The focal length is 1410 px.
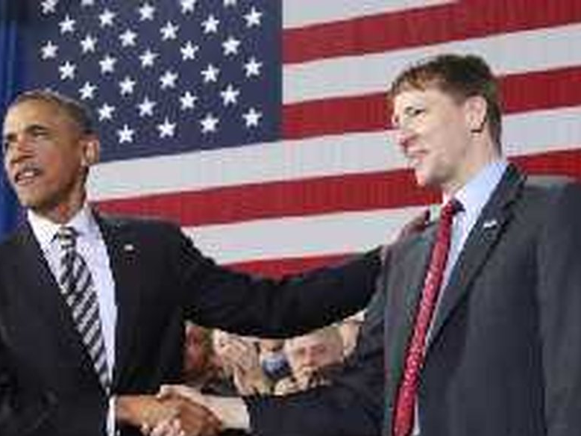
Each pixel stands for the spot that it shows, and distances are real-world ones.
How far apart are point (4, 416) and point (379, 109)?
10.6ft

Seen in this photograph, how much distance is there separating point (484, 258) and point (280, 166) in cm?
374

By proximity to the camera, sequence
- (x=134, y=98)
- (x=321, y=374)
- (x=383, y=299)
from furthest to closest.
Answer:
(x=134, y=98) > (x=321, y=374) > (x=383, y=299)

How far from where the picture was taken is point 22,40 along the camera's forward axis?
21.1 feet

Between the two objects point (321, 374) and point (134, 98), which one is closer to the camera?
point (321, 374)

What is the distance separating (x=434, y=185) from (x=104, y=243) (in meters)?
0.75

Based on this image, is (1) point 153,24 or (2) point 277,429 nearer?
(2) point 277,429

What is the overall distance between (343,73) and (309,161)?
37 centimetres

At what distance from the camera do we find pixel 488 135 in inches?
82.9

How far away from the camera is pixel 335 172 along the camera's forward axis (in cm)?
555

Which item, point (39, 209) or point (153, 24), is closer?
point (39, 209)

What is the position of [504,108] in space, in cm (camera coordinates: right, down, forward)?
(79, -40, 518)

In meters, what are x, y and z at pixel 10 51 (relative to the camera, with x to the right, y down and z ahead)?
(-1.27, -0.75, 6.41)

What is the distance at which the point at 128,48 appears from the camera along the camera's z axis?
613 cm

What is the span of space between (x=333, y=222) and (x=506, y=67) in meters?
0.91

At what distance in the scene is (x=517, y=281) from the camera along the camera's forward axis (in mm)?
1939

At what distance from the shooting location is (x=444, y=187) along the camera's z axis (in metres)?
2.12

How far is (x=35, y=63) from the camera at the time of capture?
20.9ft

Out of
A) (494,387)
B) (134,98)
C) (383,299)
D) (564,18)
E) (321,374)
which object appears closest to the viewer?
(494,387)

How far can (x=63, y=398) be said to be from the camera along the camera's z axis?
8.10 feet

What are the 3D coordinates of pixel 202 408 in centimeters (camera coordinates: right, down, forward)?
(-16, 34, 253)

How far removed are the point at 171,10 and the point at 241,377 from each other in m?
2.33

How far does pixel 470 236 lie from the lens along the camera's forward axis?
6.67 feet
